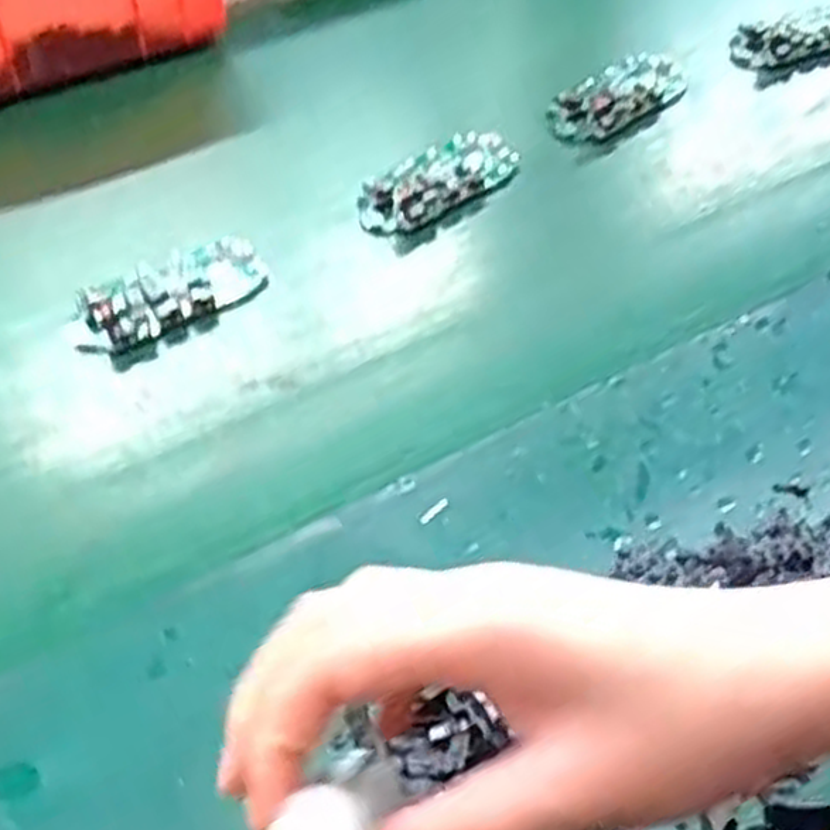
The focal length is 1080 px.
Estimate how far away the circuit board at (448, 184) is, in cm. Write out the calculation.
Edges: (360, 226), (509, 144)
Real size ≈ 9.2 cm
Size in the image = sqrt((509 - 360)^2 + (226 - 144)^2) = 170 px
Distance from the camera = focal length * real size / size in the image = 1080 * 9.2 / 170 = 58.4 cm
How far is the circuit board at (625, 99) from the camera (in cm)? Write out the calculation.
Edges: (553, 134), (677, 64)
Real size ≈ 8.4 cm
Size in the image = sqrt((677 - 553)^2 + (134 - 64)^2) = 142 px
Distance from the camera = focal length * real size / size in the image = 1080 * 8.4 / 142 = 63.9 cm
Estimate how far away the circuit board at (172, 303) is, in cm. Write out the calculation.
Edges: (74, 345), (257, 253)
Real size ≈ 10.0 cm
Size in the image = sqrt((257 - 74)^2 + (345 - 253)^2) = 205 px
Distance from the camera = focal length * real size / size in the image = 1080 * 10.0 / 205 = 52.7 cm
